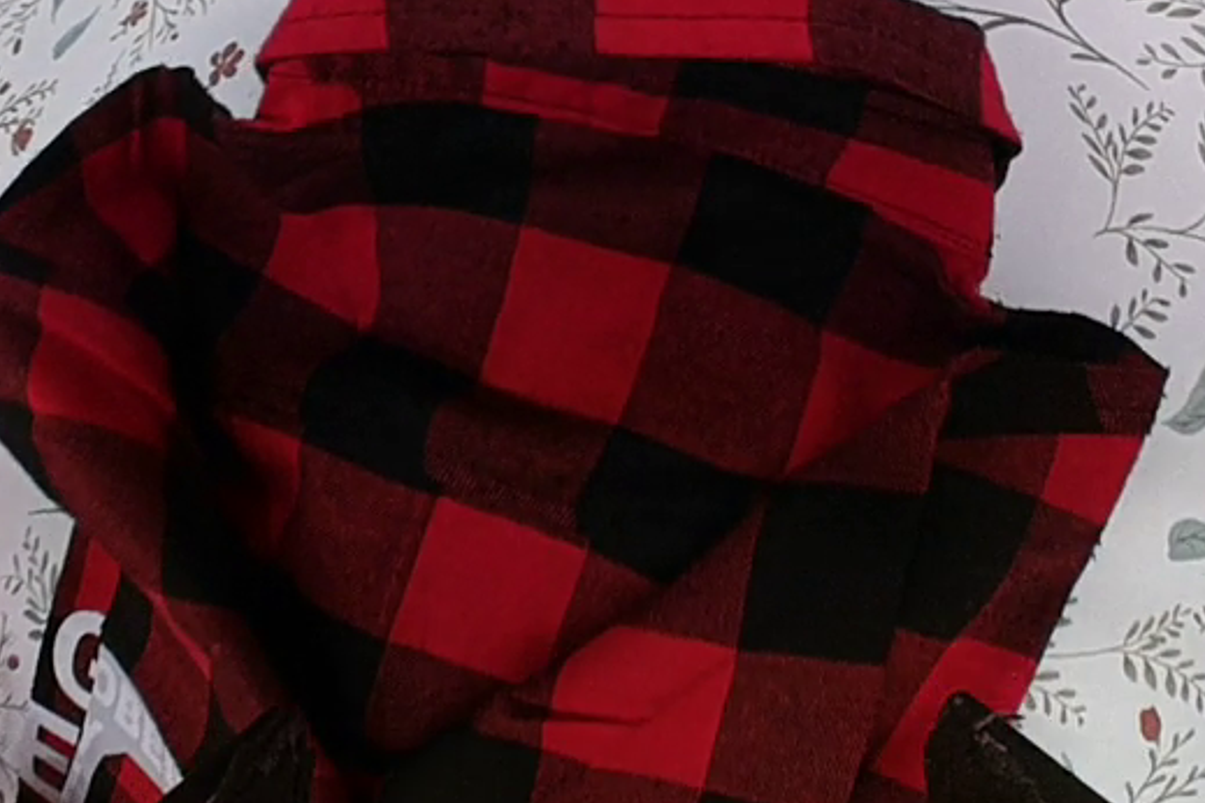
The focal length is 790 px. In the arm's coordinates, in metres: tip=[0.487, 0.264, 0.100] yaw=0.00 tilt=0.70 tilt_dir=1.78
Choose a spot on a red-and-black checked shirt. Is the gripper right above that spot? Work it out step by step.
Red-and-black checked shirt: pixel (539, 407)
Going straight down, the gripper lands at: (676, 662)
Gap right in the image: about -0.031 m
Gap up in the image: about 0.059 m
Image right, in the arm's axes = (cos(yaw), sin(yaw)) = (cos(0.00), sin(0.00)) = (1.000, 0.000)
Image up, in the arm's axes = (-sin(yaw), cos(yaw)) = (0.000, 1.000)
Move = gap right * image right + gap up * image up = -0.031 * (1.000, 0.000) + 0.059 * (0.000, 1.000) = (-0.031, 0.059) m
Target = tip + move = (0.487, 0.264) + (-0.031, 0.059) = (0.456, 0.323) m
Length of the move = sqrt((-0.031)^2 + 0.059^2) = 0.067 m
Lined up (within 0.02 m)? 0.067 >= 0.02, so no
